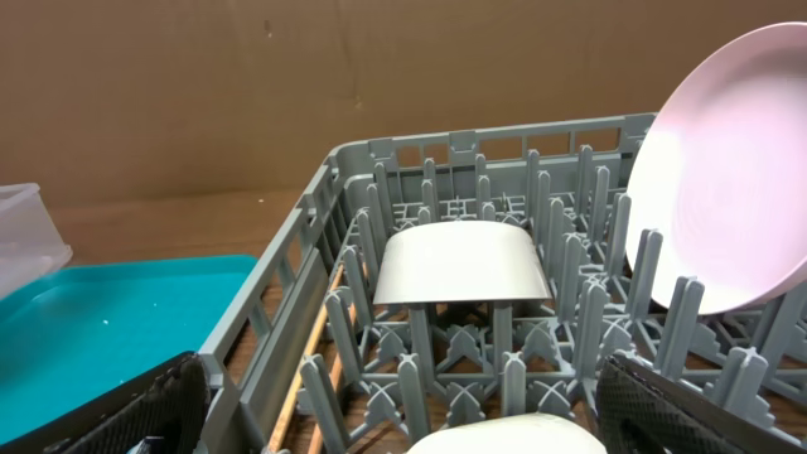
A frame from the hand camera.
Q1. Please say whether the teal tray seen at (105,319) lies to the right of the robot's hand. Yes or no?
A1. No

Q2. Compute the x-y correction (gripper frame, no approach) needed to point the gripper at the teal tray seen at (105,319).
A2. Go 30.6 cm to the left and 19.1 cm down.

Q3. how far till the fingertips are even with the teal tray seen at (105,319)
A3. 26.6 cm along the approach axis.

